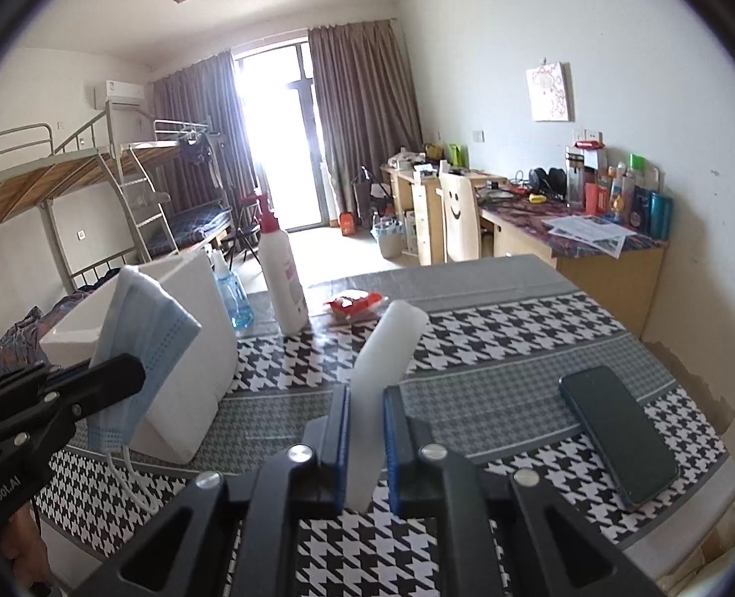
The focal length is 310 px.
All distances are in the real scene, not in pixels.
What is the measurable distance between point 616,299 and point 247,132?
389.3 cm

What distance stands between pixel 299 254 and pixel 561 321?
9.812ft

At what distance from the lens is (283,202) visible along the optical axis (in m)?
3.766

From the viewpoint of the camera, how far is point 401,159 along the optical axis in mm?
2716

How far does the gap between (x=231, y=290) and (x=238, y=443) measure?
25.5cm

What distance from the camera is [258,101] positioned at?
3.111 meters

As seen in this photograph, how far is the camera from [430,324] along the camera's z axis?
40.2 centimetres

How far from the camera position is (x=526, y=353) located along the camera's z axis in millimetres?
320

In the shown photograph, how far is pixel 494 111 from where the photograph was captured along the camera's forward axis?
5.201 feet

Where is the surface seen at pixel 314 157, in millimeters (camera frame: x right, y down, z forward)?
(-668, -1795, 3528)

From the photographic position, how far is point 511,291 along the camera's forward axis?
0.449 metres

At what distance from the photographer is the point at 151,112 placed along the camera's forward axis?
2.696 meters

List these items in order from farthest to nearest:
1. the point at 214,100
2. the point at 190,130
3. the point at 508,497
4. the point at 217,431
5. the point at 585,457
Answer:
the point at 214,100, the point at 190,130, the point at 217,431, the point at 585,457, the point at 508,497

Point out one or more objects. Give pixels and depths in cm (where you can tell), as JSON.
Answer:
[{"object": "dark phone", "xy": [617, 435]}, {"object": "mask", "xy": [142, 345], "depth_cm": 10.8}, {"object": "white foam strip", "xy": [384, 356], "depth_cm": 13.5}, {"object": "foam box", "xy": [202, 339]}]

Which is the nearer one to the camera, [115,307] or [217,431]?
[115,307]

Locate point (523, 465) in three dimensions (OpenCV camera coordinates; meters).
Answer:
(0.130, 0.136, 0.199)

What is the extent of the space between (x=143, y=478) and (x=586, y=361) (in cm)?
51.8

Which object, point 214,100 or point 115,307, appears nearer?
point 115,307
